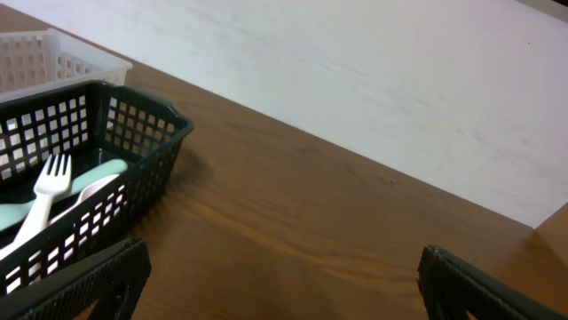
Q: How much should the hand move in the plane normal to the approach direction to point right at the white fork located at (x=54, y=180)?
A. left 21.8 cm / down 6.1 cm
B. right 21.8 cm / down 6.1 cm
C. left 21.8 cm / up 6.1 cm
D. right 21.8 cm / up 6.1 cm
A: A
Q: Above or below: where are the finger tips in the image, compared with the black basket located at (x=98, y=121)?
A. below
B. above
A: A
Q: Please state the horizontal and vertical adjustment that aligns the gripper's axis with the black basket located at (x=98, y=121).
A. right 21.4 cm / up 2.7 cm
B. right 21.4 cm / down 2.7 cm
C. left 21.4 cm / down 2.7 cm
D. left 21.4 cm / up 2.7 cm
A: C
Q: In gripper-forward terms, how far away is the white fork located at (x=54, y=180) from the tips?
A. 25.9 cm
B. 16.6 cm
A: B
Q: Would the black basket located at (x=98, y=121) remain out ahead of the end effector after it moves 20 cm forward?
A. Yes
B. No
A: A
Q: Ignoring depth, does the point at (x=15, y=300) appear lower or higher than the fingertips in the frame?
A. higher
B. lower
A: B
